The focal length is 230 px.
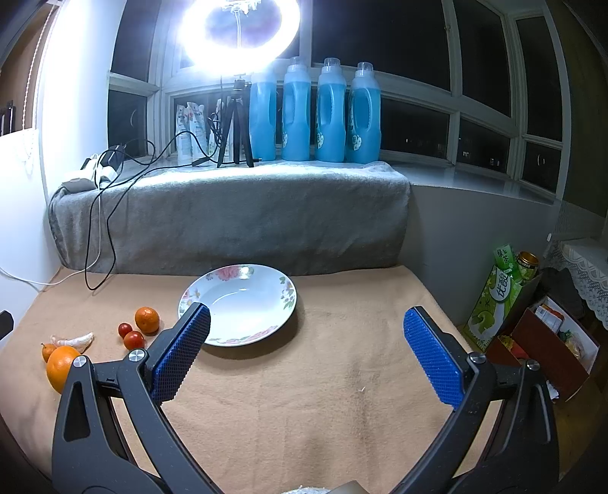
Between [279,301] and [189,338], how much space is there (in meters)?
0.263

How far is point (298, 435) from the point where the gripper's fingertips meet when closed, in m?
0.162

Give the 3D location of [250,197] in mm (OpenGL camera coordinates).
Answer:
(-89, 69, -371)

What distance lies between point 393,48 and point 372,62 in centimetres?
17.5

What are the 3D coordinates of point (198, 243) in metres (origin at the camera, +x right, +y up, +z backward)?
(-0.194, -0.007, -0.395)

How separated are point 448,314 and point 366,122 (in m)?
0.590

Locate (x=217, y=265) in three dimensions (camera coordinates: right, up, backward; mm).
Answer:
(-166, -47, -419)

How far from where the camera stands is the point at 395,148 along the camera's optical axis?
112.4 centimetres

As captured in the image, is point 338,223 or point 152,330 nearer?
point 152,330

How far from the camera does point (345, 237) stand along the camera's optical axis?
1.362 ft

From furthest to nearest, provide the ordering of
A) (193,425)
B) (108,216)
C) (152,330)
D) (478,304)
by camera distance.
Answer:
(478,304)
(108,216)
(152,330)
(193,425)

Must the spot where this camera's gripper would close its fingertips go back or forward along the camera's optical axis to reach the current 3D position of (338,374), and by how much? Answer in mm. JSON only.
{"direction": "forward", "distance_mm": 113}

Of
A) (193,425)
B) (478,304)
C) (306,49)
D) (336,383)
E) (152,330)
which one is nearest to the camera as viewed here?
(193,425)

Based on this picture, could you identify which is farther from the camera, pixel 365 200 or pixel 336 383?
pixel 365 200

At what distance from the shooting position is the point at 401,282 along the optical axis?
402mm

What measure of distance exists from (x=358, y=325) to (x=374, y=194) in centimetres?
21.7

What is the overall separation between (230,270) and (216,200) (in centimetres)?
12.4

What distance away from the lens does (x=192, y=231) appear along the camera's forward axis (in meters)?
0.383

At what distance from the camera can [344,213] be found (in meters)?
0.396

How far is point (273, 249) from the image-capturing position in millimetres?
415

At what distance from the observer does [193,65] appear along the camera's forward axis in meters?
0.798

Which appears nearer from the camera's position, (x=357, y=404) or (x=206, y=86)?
(x=357, y=404)

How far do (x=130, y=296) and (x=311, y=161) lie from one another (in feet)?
1.753

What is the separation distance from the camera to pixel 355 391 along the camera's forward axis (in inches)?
8.62

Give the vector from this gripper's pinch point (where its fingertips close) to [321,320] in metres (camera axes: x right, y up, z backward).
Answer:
(0.023, -0.082, -0.200)

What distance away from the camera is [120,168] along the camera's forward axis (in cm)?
41.6

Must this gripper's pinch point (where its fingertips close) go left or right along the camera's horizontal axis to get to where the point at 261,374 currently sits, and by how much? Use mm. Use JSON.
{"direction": "left", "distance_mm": 53}
